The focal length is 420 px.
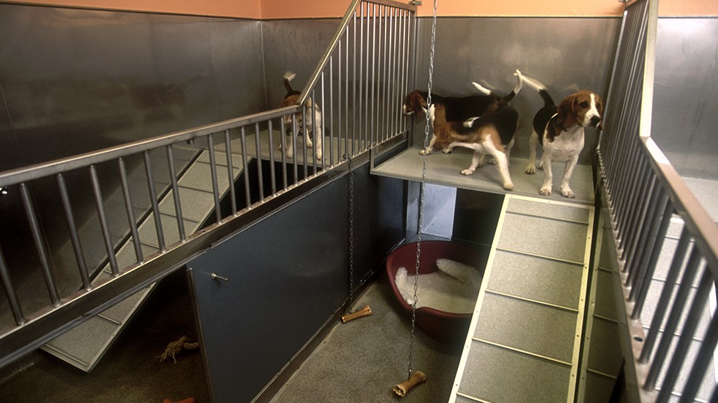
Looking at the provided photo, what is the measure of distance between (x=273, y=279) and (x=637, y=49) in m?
1.84

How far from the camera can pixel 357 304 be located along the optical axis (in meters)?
2.83

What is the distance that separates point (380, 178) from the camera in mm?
2732

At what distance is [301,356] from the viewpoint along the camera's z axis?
2268 mm

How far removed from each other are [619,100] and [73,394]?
3.01 m

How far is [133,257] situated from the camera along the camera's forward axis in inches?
92.8

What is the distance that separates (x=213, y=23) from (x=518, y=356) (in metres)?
2.81

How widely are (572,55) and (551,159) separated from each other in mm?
904

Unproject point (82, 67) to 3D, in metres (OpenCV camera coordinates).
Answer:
(-1.43, -0.69, 2.15)

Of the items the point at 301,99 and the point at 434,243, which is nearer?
the point at 301,99

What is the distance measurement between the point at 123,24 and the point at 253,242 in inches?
61.6

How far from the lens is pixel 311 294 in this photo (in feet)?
7.39

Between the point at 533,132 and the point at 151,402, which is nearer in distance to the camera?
the point at 151,402

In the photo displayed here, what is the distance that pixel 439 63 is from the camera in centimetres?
292

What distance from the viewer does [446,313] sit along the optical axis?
7.69 feet

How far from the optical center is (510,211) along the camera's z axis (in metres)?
2.14

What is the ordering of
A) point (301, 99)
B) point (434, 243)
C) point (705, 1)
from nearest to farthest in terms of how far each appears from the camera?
1. point (301, 99)
2. point (705, 1)
3. point (434, 243)

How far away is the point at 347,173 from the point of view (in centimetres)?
233

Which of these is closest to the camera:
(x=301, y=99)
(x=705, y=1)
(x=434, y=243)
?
(x=301, y=99)

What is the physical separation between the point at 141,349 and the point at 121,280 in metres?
1.43

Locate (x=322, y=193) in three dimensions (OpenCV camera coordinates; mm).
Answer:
(-189, -39, 2129)

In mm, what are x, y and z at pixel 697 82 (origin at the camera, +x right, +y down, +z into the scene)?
(1859, -653, 2287)
